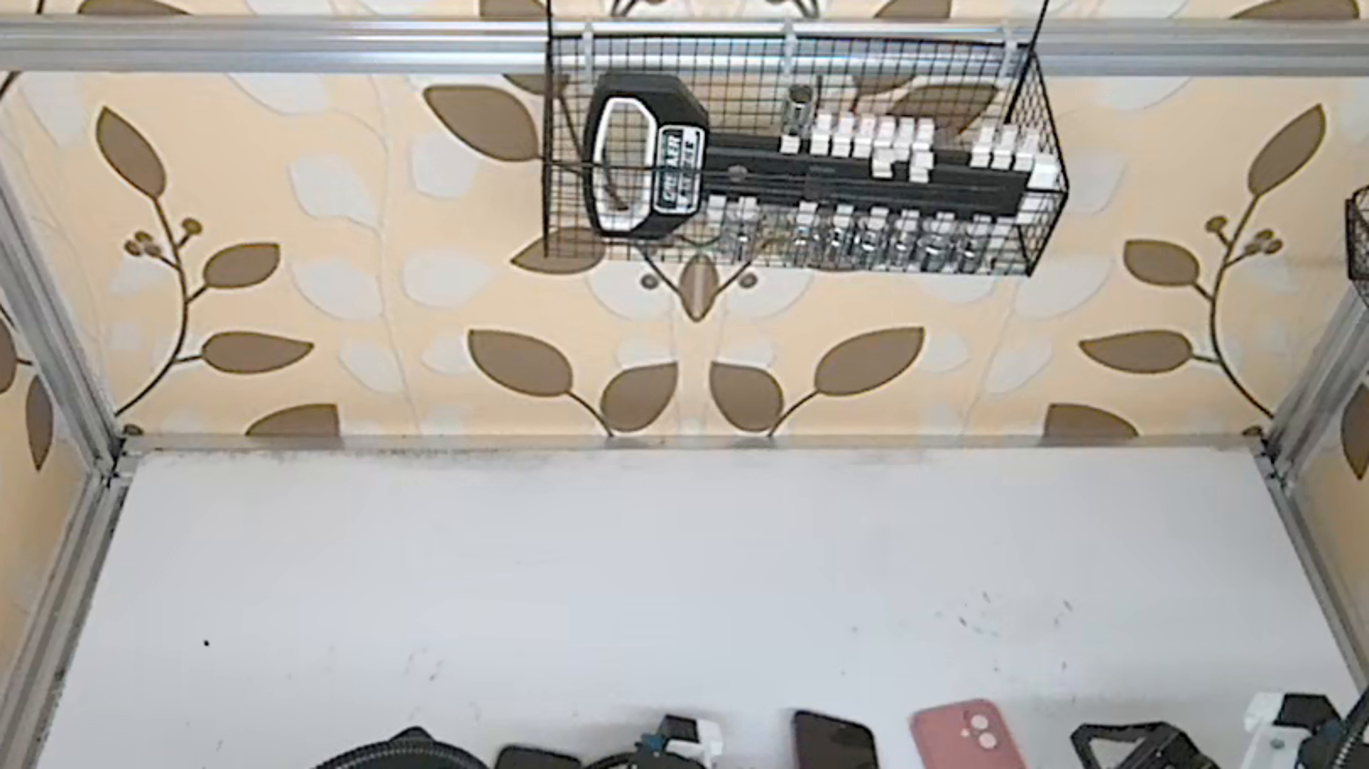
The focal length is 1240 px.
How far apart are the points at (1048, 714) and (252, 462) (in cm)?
77.9
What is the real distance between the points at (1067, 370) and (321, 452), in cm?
72.7
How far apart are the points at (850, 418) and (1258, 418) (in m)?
0.410
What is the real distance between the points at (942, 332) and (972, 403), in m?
0.095
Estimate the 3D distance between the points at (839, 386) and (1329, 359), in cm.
44.9
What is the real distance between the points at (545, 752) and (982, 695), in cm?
37.2
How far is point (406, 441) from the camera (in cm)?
124.8
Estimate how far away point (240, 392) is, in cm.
122.3
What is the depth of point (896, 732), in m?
1.016
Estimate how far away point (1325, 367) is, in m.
1.162
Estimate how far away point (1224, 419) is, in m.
1.244
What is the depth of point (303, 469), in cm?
122.2
